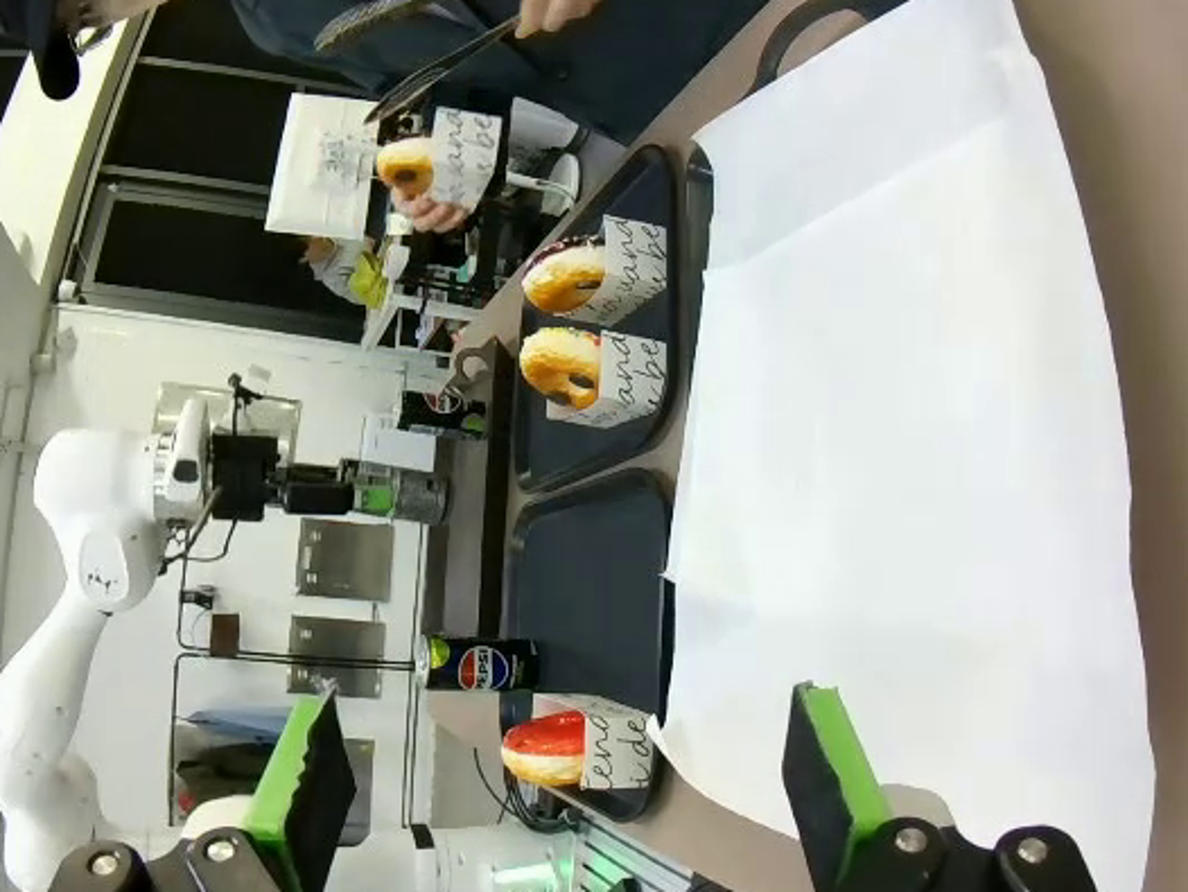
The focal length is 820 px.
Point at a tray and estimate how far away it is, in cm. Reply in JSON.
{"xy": [588, 595], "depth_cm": 66.8}
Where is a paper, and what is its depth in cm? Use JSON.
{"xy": [904, 493], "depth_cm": 33.6}
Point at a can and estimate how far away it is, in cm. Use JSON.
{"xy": [446, 662], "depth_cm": 74.2}
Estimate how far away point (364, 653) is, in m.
3.491
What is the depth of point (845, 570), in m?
0.367
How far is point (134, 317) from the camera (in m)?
3.418
